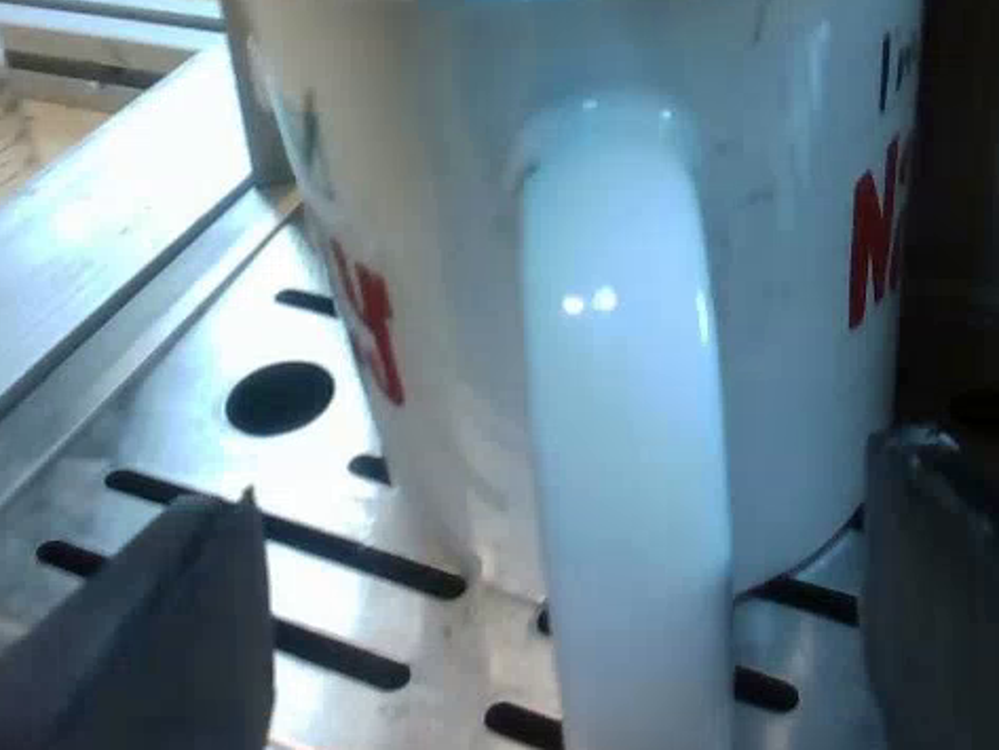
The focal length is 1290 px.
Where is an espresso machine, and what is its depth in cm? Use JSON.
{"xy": [136, 336], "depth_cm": 24.4}
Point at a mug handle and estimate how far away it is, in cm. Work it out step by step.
Location: (619, 326)
Opposite edges: (530, 431), (720, 419)
Size in the image = √((720 - 530)² + (431 - 419)²) = 190 px
Real size ≈ 1.5 cm
Distance = focal length × real size / size in the image = 1290 × 1.5 / 190 = 10.2 cm
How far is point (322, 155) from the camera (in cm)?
14.6
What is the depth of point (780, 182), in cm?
13.8
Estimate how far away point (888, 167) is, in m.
0.150
